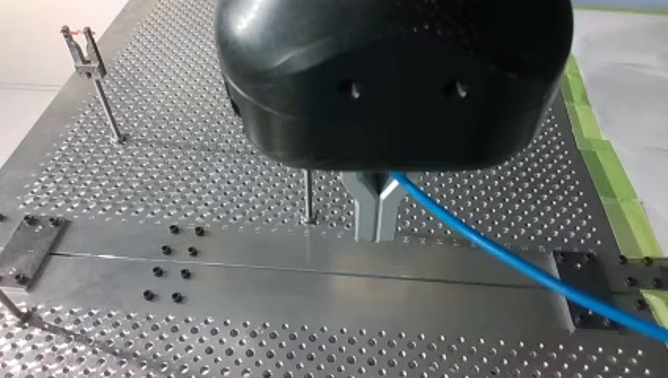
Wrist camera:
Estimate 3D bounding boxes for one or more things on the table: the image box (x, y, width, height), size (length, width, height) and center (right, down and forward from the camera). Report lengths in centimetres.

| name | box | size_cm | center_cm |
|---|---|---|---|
| thin metal rod | [302, 170, 13, 54] | [2.0, 1.3, 6.6] | [-3.0, 1.2, 56.9] |

